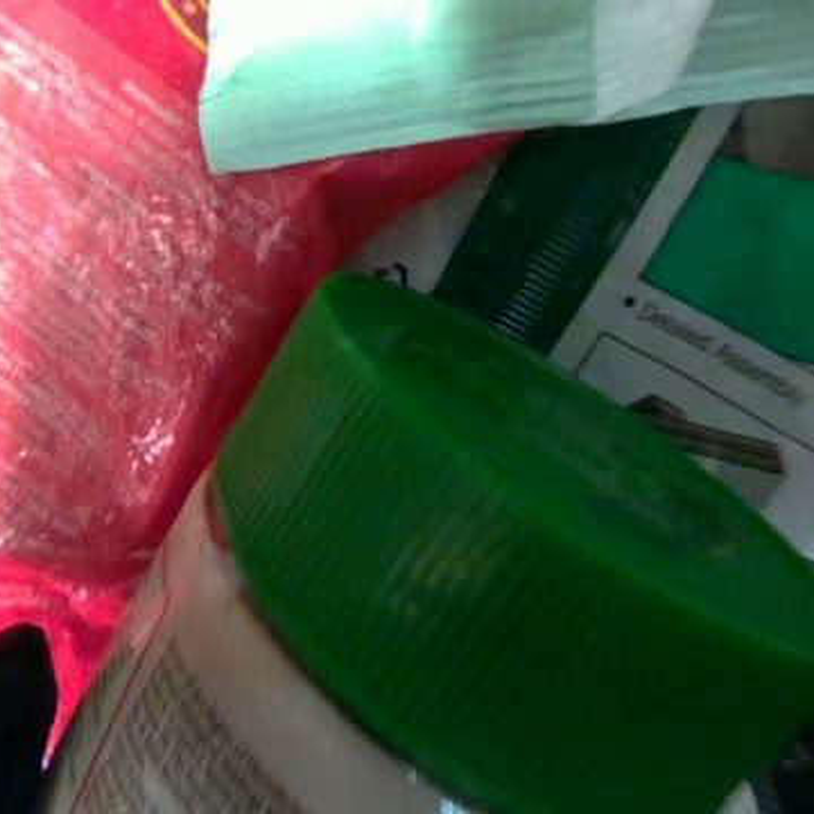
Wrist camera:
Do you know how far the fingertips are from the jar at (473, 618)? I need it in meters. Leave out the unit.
0.046
